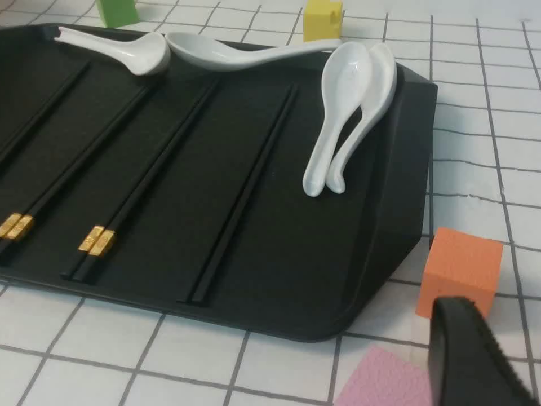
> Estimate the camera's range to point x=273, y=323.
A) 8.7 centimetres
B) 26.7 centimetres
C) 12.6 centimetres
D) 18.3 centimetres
B)
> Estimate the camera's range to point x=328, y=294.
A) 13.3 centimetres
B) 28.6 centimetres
B)
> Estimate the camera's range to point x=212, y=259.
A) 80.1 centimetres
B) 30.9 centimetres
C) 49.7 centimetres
B)
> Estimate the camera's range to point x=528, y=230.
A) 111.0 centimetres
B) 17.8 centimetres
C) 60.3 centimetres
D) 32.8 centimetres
D)
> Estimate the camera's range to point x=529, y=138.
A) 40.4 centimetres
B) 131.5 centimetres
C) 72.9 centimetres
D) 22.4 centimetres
A)
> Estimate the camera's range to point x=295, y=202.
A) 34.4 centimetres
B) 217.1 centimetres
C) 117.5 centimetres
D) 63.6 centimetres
A)
